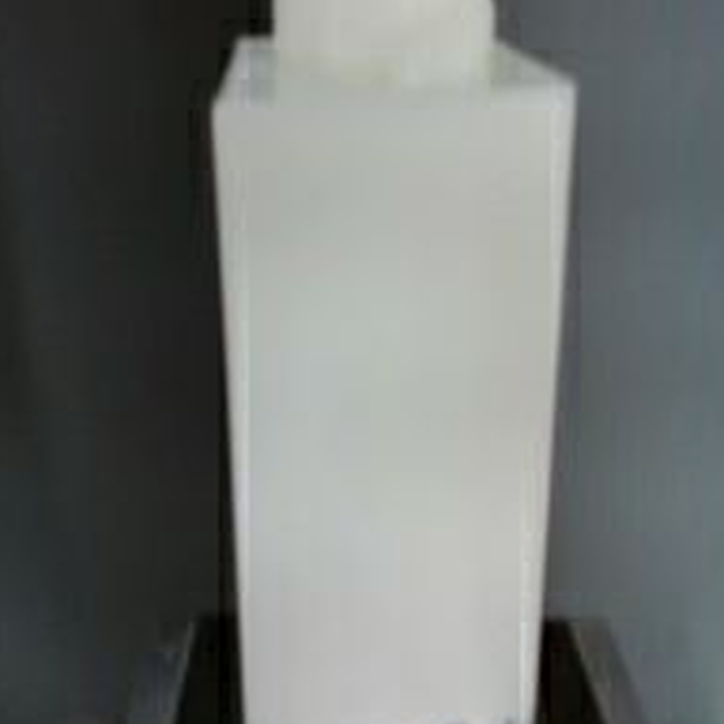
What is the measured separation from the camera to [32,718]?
0.389ft

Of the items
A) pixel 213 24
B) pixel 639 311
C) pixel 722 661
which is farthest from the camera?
pixel 722 661

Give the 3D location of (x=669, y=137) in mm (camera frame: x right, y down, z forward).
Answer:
(55, -23, 108)

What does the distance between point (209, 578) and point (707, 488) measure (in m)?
0.102

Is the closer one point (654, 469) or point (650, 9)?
point (650, 9)

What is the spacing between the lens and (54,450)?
10.7 centimetres

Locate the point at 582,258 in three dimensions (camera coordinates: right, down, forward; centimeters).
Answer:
(4.1, -1.1, 11.1)

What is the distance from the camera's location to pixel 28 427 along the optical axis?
10.6 centimetres

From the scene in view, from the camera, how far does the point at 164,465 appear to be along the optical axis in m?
0.110

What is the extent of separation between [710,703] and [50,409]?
14.5 cm

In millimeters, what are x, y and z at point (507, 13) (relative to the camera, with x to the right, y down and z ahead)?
(24, -33, 100)

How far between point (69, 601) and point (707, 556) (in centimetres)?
13.1

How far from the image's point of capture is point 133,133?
0.318ft

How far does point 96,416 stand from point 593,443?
95 mm

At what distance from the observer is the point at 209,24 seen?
9.5 cm

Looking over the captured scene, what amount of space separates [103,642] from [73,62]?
0.063 m

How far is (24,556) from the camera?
111 mm

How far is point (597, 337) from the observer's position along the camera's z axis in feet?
0.379

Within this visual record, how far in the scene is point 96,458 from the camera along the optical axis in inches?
4.27

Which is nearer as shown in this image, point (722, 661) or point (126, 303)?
point (126, 303)

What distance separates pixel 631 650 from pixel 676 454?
2.7 cm

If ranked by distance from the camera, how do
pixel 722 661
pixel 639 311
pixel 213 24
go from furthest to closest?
pixel 722 661 > pixel 639 311 > pixel 213 24

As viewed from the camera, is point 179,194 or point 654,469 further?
point 654,469
